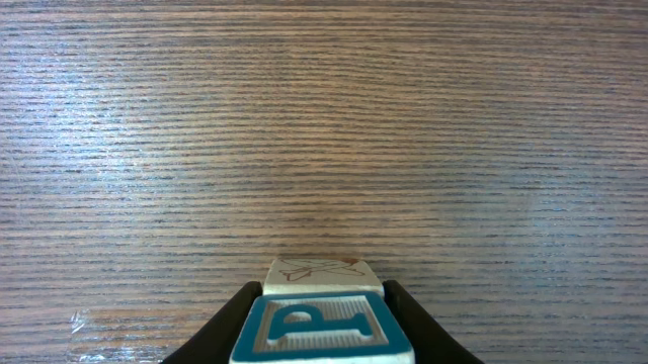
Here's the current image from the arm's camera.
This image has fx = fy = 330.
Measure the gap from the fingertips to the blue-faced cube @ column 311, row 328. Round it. 0.03 m
